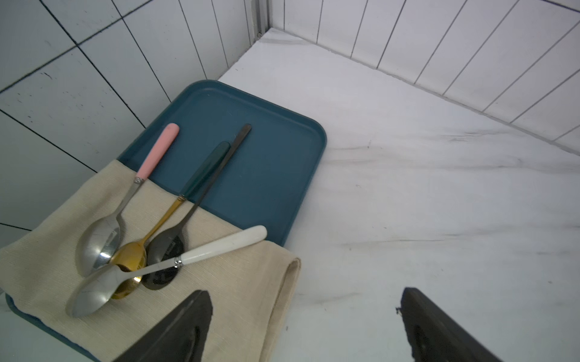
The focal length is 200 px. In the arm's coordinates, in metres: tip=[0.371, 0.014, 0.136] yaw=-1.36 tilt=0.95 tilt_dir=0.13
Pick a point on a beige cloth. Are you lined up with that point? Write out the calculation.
Beige cloth: pixel (248, 278)
Where the gripper would land if lowered vertically: (283, 294)
Offset right in the picture ~ -0.036 m
Offset up in the picture ~ 0.015 m
Picture right, in the arm's axes = (cos(yaw), sin(yaw)) = (cos(-1.36), sin(-1.36)) = (0.209, -0.978)
Picture up, in the arm's axes = (-sin(yaw), cos(yaw)) = (0.978, 0.209)
Move = offset right * picture right + offset up * picture up = -0.036 * (0.209, -0.978) + 0.015 * (0.978, 0.209) = (0.007, 0.038) m
Goal = tip + move = (0.371, 0.014) + (0.007, 0.038) = (0.378, 0.052) m
Distance to move = sqrt(0.007**2 + 0.038**2) = 0.039 m
Lined up (within 0.02 m)? 0.039 >= 0.02, so no
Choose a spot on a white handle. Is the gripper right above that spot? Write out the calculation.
White handle: pixel (248, 236)
Where the gripper would land if lowered vertically: (283, 294)
Offset right in the picture ~ -0.040 m
Offset up in the picture ~ 0.053 m
Picture right, in the arm's axes = (cos(yaw), sin(yaw)) = (cos(-1.36), sin(-1.36)) = (0.209, -0.978)
Picture up, in the arm's axes = (-sin(yaw), cos(yaw)) = (0.978, 0.209)
Move = offset right * picture right + offset up * picture up = -0.040 * (0.209, -0.978) + 0.053 * (0.978, 0.209) = (0.043, 0.050) m
Goal = tip + move = (0.371, 0.014) + (0.043, 0.050) = (0.414, 0.064) m
Distance to move = sqrt(0.043**2 + 0.050**2) = 0.066 m
Lined up (within 0.02 m)? 0.066 >= 0.02, so no
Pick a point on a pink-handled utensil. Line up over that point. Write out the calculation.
Pink-handled utensil: pixel (99, 242)
Where the gripper would land if lowered vertically: (283, 294)
Offset right in the picture ~ -0.188 m
Offset up in the picture ~ 0.044 m
Picture right, in the arm's axes = (cos(yaw), sin(yaw)) = (cos(-1.36), sin(-1.36)) = (0.209, -0.978)
Picture up, in the arm's axes = (-sin(yaw), cos(yaw)) = (0.978, 0.209)
Move = offset right * picture right + offset up * picture up = -0.188 * (0.209, -0.978) + 0.044 * (0.978, 0.209) = (0.004, 0.193) m
Goal = tip + move = (0.371, 0.014) + (0.004, 0.193) = (0.375, 0.207) m
Distance to move = sqrt(0.004**2 + 0.193**2) = 0.193 m
Lined up before moving (within 0.02 m)? 0.193 >= 0.02, so no
